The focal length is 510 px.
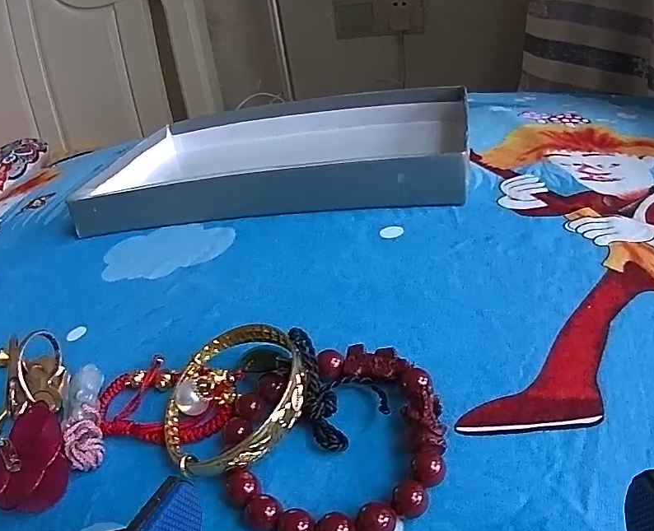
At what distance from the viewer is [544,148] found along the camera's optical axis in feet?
1.116

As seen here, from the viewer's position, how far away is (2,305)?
0.313 meters

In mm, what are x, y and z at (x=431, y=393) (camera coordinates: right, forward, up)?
(34, 159, -41)

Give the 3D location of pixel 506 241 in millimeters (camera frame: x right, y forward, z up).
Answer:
(90, 246, 13)

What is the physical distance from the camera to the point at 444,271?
0.770 ft

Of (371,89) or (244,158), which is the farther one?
(371,89)

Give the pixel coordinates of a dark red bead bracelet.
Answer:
(346,454)

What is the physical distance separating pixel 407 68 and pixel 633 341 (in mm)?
902

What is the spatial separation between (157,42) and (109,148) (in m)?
0.559

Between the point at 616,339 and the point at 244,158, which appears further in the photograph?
the point at 244,158

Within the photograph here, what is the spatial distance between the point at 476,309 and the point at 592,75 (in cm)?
55.7

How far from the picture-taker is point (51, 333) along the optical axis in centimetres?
26.3

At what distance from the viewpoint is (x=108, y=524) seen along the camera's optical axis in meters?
0.150

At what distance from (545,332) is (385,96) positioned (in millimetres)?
302

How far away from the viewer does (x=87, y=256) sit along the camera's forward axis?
33.7 centimetres

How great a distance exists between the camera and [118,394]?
20.5cm

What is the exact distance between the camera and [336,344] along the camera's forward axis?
20.6 cm

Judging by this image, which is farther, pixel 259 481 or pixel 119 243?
pixel 119 243

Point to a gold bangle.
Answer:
[239, 398]
